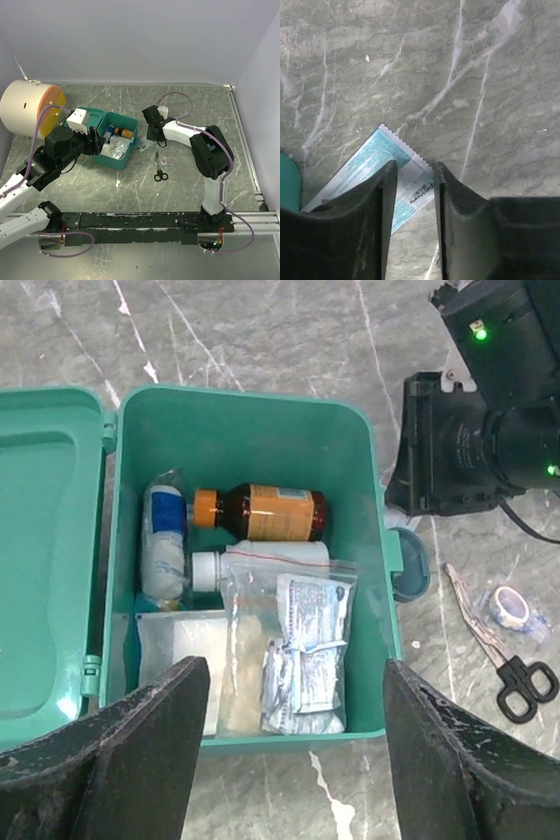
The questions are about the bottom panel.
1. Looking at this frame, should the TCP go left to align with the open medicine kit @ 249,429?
Yes
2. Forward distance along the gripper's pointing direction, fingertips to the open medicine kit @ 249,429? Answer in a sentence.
Only counting the approach direction, the open medicine kit @ 249,429 is forward of the fingertip plane by 24cm.
